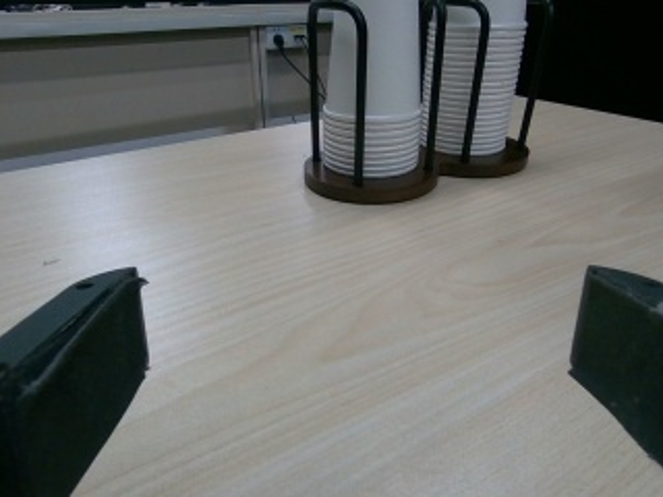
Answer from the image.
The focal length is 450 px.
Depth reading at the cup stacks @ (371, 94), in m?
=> 0.305 m
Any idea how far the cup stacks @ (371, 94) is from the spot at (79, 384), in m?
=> 0.278 m
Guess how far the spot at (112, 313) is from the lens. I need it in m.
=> 0.077 m
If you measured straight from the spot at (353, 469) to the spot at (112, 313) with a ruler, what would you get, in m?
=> 0.097 m
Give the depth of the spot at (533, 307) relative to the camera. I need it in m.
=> 0.215 m
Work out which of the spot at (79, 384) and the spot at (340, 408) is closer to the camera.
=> the spot at (79, 384)
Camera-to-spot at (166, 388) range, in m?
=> 0.169 m
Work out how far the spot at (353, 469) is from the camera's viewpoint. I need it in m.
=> 0.140 m
